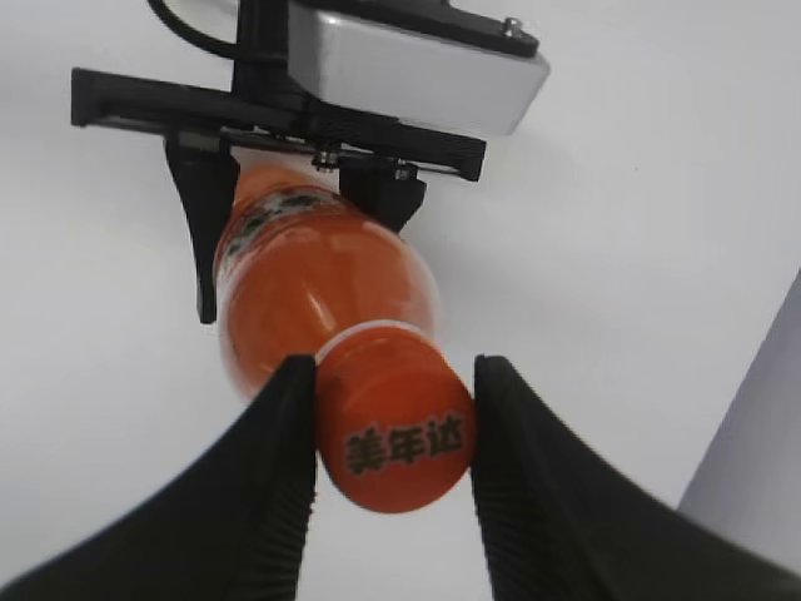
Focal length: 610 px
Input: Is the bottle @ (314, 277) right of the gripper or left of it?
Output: left
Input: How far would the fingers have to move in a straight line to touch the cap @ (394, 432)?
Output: 1.4 centimetres
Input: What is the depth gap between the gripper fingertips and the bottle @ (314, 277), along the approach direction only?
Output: 3.4 centimetres
